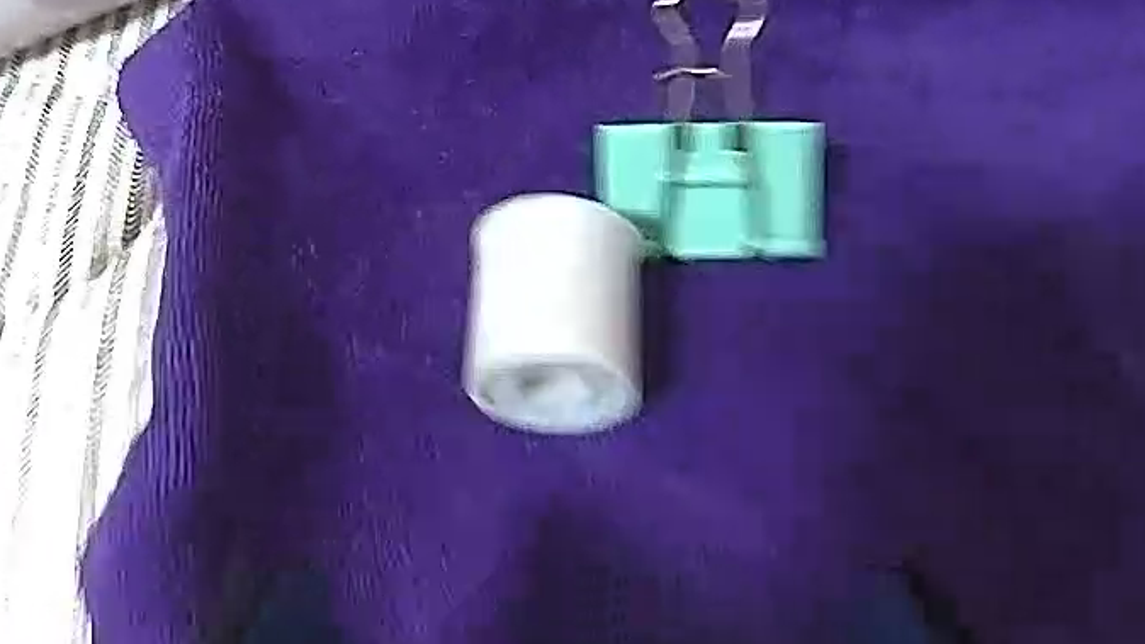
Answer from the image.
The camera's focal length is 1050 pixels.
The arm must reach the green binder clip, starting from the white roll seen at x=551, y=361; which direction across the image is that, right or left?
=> right
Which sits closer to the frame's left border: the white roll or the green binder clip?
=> the white roll
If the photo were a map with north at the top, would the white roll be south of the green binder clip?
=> yes
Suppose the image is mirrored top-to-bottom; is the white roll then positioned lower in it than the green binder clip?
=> no
